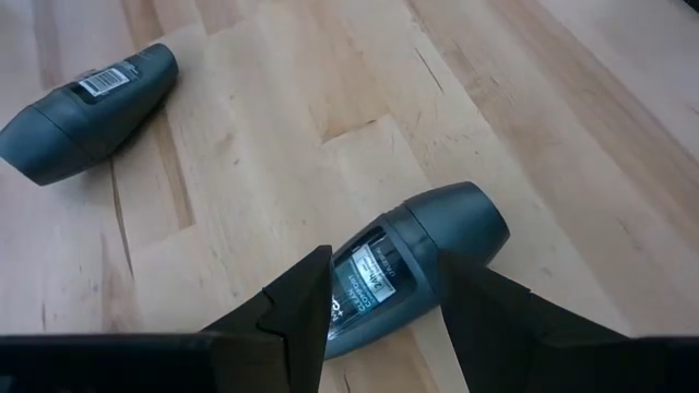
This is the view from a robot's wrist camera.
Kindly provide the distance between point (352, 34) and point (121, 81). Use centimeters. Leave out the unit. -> 14.6
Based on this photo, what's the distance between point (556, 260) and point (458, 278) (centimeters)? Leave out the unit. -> 10.8
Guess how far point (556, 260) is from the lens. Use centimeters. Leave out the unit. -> 16.8
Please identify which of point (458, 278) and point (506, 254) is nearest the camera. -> point (458, 278)
